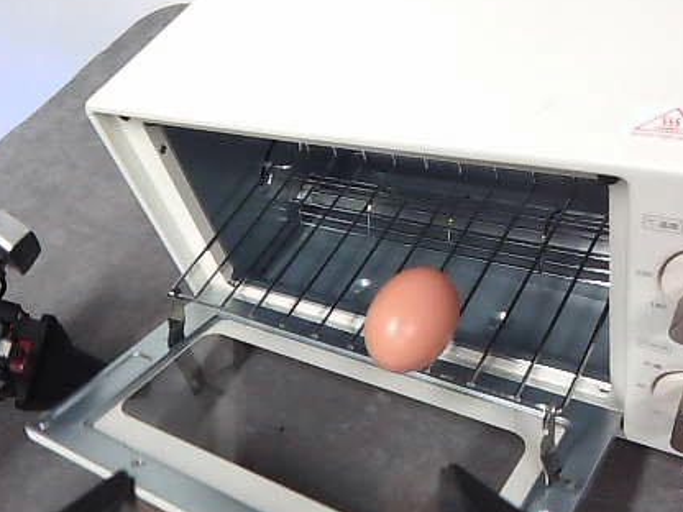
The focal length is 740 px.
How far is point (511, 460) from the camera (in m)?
0.419
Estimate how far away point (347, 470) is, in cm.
44.8
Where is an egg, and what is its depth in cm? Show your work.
Pixel: (412, 315)
Edge pixels: (373, 358), (451, 280)
Size in the image = √((451 − 373)² + (358 − 280)²) = 110 px
True size ≈ 5.6 cm
Distance = focal length × true size / size in the image = 740 × 5.6 / 110 = 37.7 cm
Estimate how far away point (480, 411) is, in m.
0.423
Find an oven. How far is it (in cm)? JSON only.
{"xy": [365, 110], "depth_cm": 33.4}
